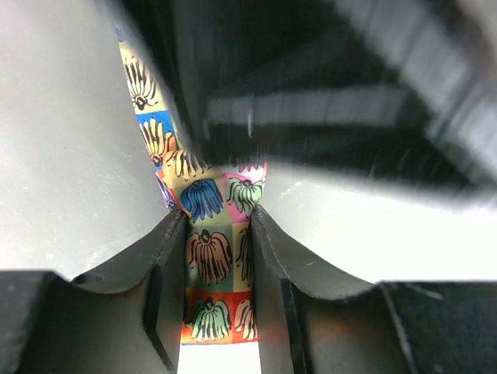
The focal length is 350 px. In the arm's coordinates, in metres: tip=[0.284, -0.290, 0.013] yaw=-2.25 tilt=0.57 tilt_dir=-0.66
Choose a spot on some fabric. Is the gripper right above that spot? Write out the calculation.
Fabric: at (218, 198)
Going straight down, the gripper lands at: (218, 213)
Gap right in the picture: about 0.000 m
Gap up in the picture: about 0.016 m
Picture right, in the arm's axes = (cos(yaw), sin(yaw)) = (cos(-2.25), sin(-2.25)) = (-0.628, -0.778)
Picture up, in the arm's axes = (-sin(yaw), cos(yaw)) = (0.778, -0.628)
Move = gap right * picture right + gap up * picture up = 0.000 * (-0.628, -0.778) + 0.016 * (0.778, -0.628) = (0.012, -0.010) m
Target = tip + move = (0.284, -0.290) + (0.012, -0.010) = (0.296, -0.300) m
Distance to move = sqrt(0.012^2 + (-0.010)^2) = 0.016 m
Lined up (within 0.02 m)? 0.016 < 0.02, so yes
